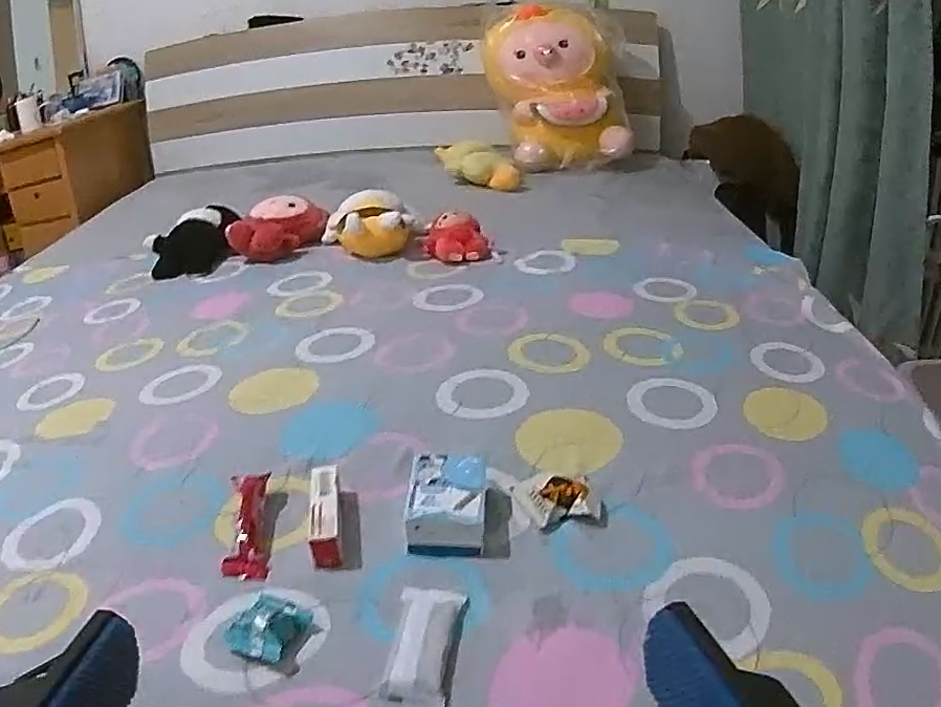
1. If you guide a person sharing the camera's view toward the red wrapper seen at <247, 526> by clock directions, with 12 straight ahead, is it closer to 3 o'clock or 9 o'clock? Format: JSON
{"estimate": "9 o'clock"}
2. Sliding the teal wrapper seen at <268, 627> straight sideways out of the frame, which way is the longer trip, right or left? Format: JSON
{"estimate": "right"}
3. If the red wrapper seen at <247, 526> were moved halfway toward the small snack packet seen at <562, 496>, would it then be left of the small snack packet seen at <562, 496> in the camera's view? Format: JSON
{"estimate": "yes"}
